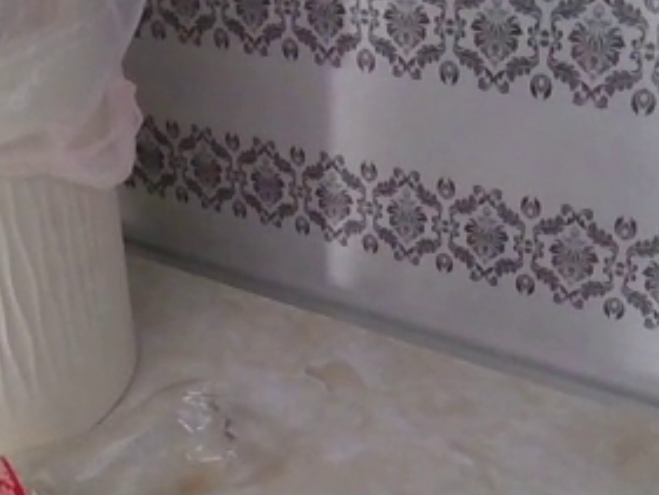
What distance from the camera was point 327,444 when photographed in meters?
0.541

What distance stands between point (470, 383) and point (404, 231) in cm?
12.1

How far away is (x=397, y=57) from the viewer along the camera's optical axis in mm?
594

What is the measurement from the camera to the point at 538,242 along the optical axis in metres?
0.590

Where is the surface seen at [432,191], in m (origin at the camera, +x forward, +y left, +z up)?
(0.620, -0.068, 0.036)

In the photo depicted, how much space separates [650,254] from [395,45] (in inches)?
7.95

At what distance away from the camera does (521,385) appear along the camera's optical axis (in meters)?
0.579

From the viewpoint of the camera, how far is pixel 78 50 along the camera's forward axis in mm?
449

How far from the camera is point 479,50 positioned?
56.0cm

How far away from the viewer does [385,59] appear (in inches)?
23.62

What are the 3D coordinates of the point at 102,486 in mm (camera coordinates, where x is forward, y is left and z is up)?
(521, 131, -138)

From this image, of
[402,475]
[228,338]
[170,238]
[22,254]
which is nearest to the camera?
[22,254]

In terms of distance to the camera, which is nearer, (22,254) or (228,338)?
(22,254)

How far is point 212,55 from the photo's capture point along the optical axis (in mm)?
680

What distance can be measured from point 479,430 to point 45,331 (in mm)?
258

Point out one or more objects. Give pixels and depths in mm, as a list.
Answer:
- marbled table (343, 446): 540 mm

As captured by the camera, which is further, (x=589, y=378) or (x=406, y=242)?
(x=406, y=242)

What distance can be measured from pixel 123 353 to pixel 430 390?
19.8 centimetres
